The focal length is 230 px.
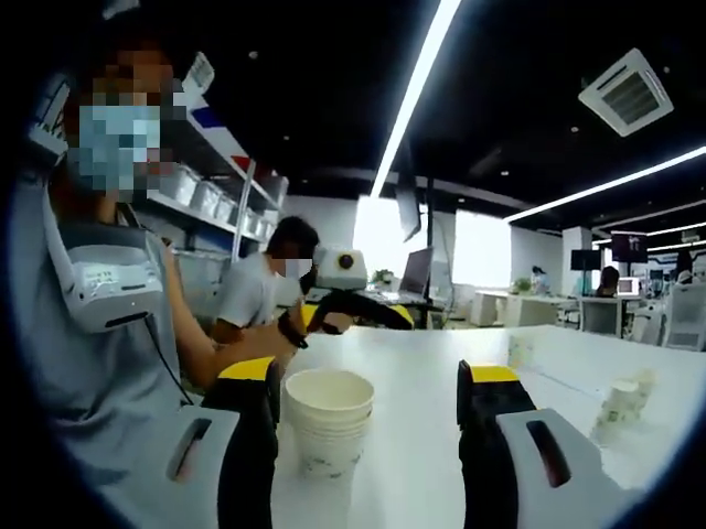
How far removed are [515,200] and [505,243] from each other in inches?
49.09

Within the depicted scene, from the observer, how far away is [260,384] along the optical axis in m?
0.077

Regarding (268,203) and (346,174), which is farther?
(346,174)

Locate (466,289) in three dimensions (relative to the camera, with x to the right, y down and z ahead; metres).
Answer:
(2.304, 0.701, 4.886)

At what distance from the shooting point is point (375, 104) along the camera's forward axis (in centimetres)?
229.3

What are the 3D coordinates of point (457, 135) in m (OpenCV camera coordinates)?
(1.263, -1.665, 2.666)

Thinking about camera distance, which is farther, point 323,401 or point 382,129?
point 382,129

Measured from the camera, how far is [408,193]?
101.9cm

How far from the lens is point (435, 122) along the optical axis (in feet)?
8.226

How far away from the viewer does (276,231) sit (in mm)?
1099

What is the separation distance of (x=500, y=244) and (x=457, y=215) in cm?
132.3

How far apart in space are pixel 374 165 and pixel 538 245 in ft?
15.901

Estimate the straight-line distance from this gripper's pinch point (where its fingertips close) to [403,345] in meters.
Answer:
0.589

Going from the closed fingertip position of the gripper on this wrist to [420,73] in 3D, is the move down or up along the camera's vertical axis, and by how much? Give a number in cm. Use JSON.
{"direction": "up", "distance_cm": 154.5}

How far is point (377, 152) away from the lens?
3.401 m

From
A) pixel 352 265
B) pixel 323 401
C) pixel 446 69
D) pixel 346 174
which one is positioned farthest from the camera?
pixel 346 174

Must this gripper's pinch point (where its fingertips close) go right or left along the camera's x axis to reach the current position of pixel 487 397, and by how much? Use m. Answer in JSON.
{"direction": "right", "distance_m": 0.033}

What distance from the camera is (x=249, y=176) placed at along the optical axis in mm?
2114

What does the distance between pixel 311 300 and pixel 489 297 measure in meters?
4.784

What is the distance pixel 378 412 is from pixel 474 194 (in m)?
4.780

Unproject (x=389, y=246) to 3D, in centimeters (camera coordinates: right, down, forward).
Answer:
(56.6, -25.5, 500.9)

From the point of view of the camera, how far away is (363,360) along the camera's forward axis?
20.32 inches

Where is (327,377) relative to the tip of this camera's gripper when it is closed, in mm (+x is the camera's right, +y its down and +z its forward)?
(-44, 53, 63)

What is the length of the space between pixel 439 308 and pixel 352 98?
270.2cm

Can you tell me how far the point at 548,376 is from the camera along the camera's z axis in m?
0.354

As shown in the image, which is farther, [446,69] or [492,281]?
[492,281]

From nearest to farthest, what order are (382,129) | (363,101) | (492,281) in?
1. (363,101)
2. (382,129)
3. (492,281)
